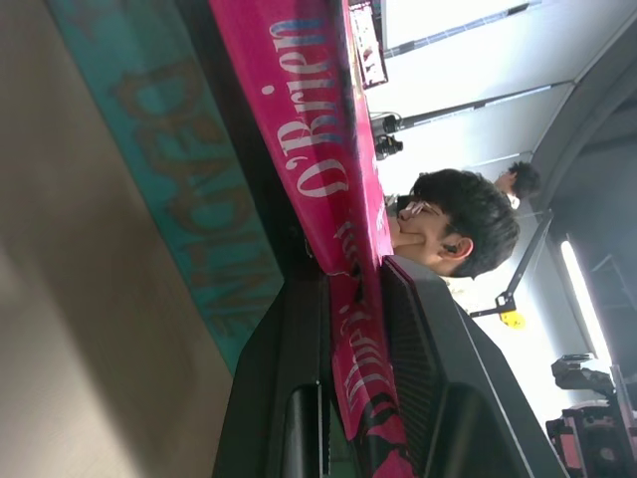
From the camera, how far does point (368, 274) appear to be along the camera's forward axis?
0.295 ft

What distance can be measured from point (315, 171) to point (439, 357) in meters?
0.04

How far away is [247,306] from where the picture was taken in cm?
13.3

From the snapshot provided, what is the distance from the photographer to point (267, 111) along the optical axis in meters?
0.08

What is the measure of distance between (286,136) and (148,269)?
0.213 feet

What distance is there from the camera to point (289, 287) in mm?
80

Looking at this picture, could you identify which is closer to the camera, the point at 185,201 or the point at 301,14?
the point at 301,14

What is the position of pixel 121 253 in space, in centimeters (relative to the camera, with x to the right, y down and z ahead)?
(-5.4, 0.3, 10.8)

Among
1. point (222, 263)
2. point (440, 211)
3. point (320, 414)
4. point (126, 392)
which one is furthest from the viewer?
point (440, 211)

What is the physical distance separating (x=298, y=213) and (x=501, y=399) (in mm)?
51

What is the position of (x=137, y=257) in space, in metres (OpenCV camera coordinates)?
(-0.053, 0.005, 0.114)

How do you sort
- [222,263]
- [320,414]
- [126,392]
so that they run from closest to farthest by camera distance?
[320,414] → [126,392] → [222,263]

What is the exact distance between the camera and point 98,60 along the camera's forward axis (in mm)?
109

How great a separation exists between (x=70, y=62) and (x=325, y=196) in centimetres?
8.5

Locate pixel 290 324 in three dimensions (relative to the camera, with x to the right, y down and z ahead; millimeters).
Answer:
(-5, 15, 70)

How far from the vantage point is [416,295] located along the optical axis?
0.07 metres

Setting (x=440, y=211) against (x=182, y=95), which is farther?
(x=440, y=211)

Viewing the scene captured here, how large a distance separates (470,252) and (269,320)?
0.79 m

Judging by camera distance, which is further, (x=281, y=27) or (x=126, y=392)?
(x=126, y=392)

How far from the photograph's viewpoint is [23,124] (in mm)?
89

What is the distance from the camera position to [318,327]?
0.07m

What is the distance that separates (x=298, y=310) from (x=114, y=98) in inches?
3.39

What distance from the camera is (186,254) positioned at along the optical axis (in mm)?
128
